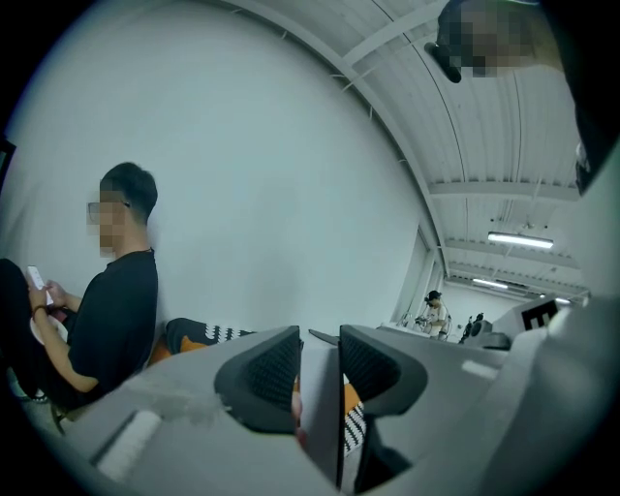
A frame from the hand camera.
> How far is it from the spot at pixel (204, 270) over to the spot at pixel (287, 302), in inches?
17.6 inches
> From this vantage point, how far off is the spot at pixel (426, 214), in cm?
212.7 centimetres
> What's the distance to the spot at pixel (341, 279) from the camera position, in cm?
102.4 centimetres
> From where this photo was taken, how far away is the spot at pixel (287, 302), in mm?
779 millimetres
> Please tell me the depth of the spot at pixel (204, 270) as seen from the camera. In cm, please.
51.2 centimetres
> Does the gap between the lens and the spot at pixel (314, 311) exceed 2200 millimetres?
nope
